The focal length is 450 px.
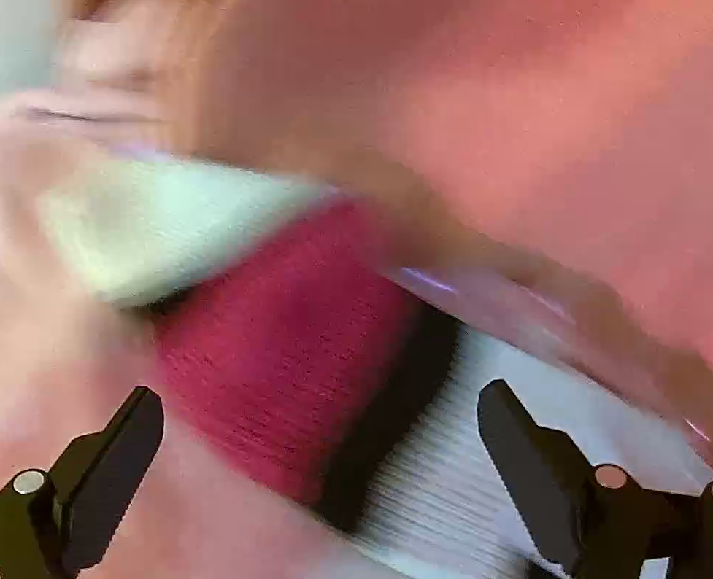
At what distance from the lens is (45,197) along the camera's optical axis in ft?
0.739

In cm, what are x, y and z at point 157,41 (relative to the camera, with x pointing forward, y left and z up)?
(24.4, 12.9, 16.3)

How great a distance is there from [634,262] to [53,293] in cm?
32.4

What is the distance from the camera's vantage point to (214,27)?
0.199 m

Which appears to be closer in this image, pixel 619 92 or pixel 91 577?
pixel 91 577

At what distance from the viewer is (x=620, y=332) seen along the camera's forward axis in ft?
0.937

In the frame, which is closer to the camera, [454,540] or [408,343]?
[454,540]

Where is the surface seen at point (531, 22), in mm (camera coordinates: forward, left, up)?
(178, -87, 126)

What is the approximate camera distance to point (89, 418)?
168mm

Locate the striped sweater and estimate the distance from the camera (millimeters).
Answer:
(290, 358), 204 millimeters

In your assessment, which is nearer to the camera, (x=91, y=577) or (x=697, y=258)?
(x=91, y=577)

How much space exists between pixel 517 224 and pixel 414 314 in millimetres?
80

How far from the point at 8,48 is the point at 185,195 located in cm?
24.8

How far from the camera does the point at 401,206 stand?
27.2cm

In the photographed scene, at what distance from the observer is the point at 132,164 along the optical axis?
228 mm

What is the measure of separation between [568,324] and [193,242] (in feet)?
0.860

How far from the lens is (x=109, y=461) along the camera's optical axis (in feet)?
0.263

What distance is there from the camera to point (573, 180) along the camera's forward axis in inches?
8.55
